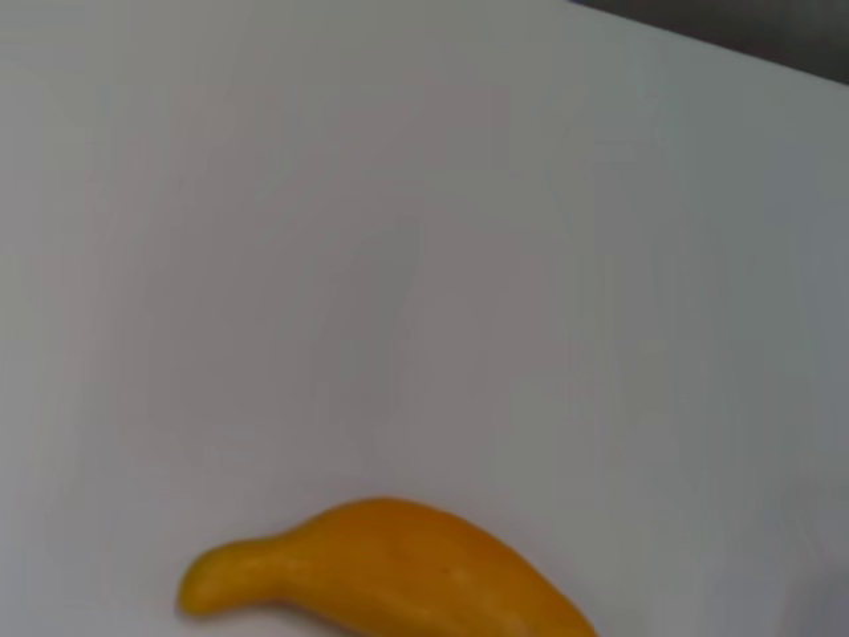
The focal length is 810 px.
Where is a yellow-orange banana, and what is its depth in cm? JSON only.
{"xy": [386, 572], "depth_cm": 20.2}
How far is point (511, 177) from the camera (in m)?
0.341
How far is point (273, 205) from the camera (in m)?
0.293
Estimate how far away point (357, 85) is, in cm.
34.9
